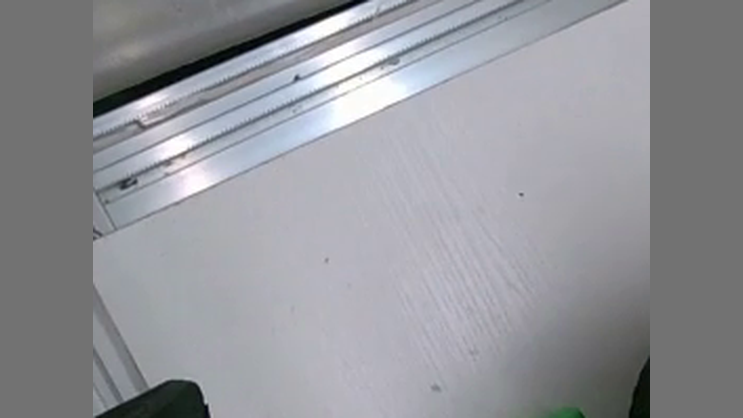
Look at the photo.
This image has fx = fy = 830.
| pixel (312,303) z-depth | 45.4 cm |
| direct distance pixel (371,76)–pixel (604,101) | 14.4 cm |
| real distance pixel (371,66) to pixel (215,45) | 9.2 cm |
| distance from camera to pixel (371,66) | 51.3 cm |
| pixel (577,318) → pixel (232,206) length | 20.5 cm |
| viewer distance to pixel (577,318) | 47.1 cm |
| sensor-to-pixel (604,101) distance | 51.1 cm |
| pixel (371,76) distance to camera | 51.0 cm |
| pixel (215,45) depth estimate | 51.6 cm |
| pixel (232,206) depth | 46.3 cm |
